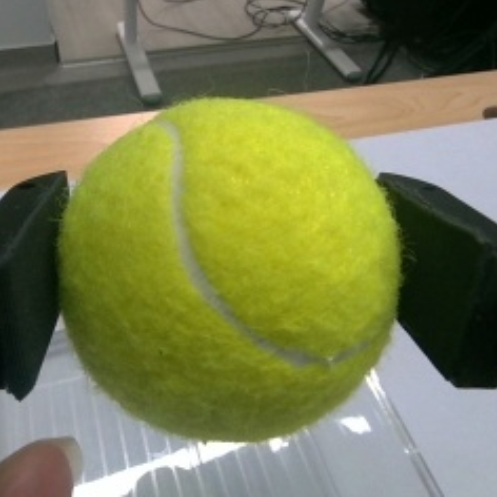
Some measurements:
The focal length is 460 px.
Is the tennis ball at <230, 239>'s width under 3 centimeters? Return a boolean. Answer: false
